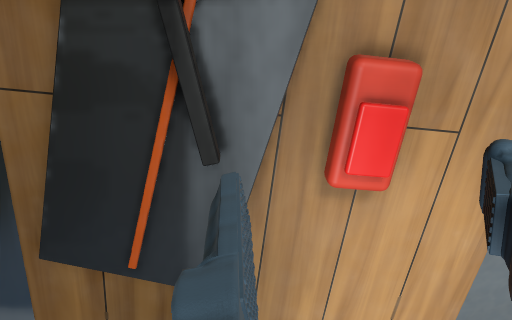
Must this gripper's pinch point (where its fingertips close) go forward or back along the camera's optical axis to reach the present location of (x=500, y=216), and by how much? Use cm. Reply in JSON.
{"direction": "back", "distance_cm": 5.8}

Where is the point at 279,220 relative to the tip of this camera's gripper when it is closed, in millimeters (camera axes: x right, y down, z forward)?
(34, 53, 242)

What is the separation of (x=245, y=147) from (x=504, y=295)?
5.796ft

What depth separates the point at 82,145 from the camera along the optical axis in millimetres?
379

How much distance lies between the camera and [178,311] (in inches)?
4.40

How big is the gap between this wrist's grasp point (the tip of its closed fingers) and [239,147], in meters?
0.188

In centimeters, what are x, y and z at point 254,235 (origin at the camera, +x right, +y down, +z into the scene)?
(-0.2, 9.4, 45.2)

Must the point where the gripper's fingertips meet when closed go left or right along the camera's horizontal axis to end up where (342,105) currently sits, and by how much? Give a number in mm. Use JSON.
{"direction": "right", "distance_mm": 92}

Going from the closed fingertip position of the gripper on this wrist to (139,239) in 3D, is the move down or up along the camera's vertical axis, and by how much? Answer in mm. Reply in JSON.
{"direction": "down", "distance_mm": 71}

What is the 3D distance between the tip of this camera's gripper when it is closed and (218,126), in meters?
0.185

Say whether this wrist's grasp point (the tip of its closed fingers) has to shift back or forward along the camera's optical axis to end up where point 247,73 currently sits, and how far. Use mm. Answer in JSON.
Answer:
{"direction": "forward", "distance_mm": 152}

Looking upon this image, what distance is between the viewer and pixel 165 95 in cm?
35.4

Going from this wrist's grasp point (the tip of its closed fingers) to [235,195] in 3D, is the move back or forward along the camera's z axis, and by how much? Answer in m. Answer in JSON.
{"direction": "back", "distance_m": 0.031}

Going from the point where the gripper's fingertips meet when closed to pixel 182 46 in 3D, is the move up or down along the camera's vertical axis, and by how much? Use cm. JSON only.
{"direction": "up", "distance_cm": 12.1}

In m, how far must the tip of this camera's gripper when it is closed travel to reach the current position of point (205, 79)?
0.188

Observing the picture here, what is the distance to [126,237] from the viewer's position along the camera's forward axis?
0.429 m

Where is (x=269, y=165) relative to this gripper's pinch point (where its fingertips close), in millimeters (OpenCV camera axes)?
(21, -15, 210)

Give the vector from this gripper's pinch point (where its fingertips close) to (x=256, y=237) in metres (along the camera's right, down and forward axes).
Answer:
(0.006, 0.075, 0.251)

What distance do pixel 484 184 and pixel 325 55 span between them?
22.6 cm

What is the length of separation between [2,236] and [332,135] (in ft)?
3.230
